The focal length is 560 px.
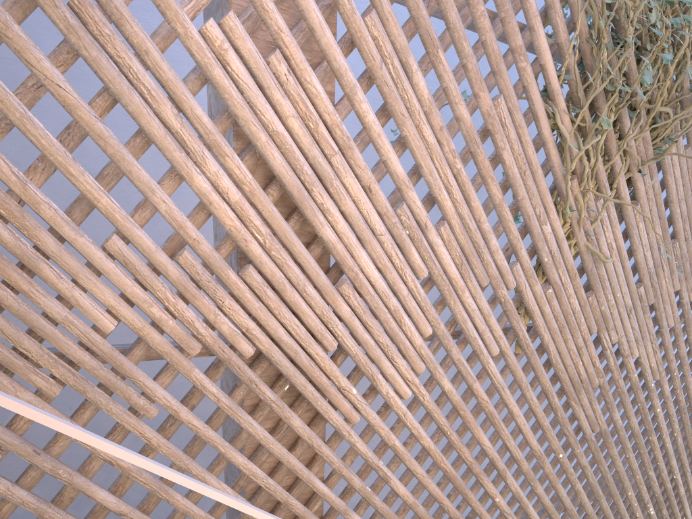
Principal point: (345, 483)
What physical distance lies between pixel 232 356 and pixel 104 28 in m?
0.57

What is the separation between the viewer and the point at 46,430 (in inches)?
98.0

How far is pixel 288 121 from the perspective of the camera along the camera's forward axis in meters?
1.11

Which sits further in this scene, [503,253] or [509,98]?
[503,253]

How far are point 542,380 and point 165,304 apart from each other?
1.29 m

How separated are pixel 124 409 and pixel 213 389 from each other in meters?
0.19

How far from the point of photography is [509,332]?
1.82 meters

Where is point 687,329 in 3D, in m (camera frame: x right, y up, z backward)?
(1.46, 0.66, -2.38)

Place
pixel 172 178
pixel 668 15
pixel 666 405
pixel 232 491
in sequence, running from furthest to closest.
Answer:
pixel 666 405, pixel 668 15, pixel 232 491, pixel 172 178

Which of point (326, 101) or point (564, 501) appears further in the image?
point (564, 501)

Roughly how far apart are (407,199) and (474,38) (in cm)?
222

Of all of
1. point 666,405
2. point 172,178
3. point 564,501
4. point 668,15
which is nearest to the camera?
point 172,178

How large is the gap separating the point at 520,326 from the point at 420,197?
1648 mm

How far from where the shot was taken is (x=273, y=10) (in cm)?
102

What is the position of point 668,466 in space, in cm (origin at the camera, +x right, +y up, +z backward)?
(165, 8, -285)

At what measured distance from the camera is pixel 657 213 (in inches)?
76.1

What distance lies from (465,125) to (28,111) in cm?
97

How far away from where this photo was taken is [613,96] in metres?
1.50

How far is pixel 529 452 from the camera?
211 cm

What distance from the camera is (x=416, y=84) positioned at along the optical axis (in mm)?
1243

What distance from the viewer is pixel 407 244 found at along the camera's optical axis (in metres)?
1.37

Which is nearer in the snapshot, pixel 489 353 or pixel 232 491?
pixel 232 491

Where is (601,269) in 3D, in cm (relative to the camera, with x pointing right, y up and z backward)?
(85, 71, -186)
